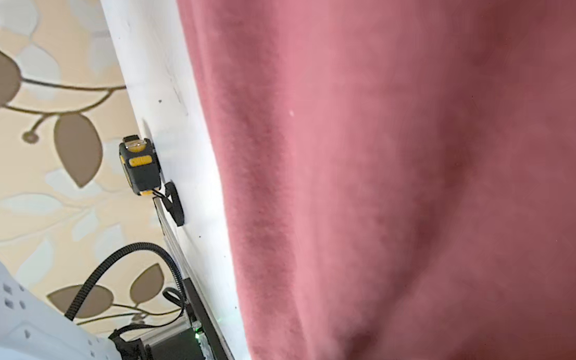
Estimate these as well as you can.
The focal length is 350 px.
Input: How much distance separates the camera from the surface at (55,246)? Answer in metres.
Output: Depth: 0.640 m.
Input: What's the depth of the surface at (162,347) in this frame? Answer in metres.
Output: Roughly 0.425 m.
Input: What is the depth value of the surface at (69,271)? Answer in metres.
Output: It's roughly 0.666 m from the lens.
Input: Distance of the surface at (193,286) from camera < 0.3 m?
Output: No
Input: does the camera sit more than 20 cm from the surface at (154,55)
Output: Yes
